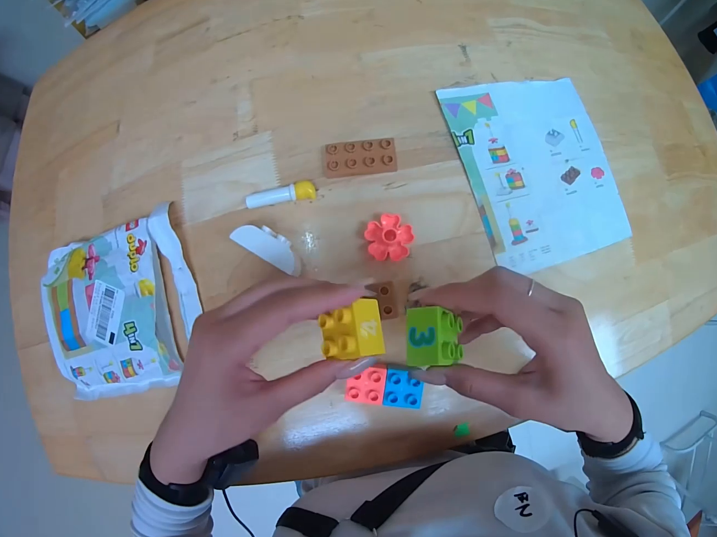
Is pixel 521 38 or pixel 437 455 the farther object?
pixel 521 38

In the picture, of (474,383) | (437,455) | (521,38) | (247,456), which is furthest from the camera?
(521,38)

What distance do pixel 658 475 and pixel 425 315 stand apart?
291mm

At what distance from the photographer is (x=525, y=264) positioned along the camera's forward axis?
0.948ft

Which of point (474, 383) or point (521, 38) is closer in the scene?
point (474, 383)

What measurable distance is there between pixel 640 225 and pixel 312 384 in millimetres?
381

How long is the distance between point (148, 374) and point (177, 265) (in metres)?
0.11

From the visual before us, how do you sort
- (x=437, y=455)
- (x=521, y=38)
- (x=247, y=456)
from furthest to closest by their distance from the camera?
1. (x=521, y=38)
2. (x=437, y=455)
3. (x=247, y=456)

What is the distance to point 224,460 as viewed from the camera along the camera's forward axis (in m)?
0.22

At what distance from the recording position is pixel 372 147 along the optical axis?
0.29 m

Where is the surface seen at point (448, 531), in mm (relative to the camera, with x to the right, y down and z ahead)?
(53, 165, 159)

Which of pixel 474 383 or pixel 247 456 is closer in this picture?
pixel 474 383

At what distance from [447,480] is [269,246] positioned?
0.755 feet

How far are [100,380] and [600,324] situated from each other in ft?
1.72

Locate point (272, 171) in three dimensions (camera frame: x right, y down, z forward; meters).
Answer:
(-0.082, -0.091, 0.304)

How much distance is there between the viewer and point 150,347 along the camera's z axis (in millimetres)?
274

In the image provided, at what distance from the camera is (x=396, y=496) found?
0.20m

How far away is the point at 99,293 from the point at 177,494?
204 mm

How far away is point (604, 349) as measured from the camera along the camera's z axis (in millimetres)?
278

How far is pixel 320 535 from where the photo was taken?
171 millimetres

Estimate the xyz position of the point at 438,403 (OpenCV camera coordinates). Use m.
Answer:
(0.070, 0.121, 0.280)

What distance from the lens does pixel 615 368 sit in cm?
27.3

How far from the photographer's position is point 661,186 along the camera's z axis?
0.943ft
